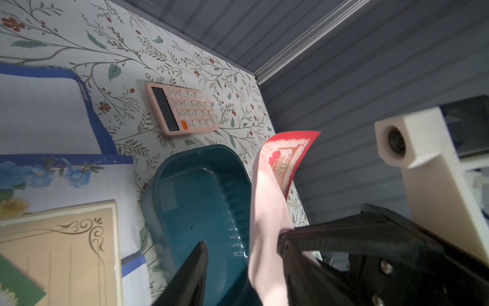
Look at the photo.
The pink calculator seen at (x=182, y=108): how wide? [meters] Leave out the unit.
0.088

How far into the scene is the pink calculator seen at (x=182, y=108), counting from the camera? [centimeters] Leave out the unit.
30.8

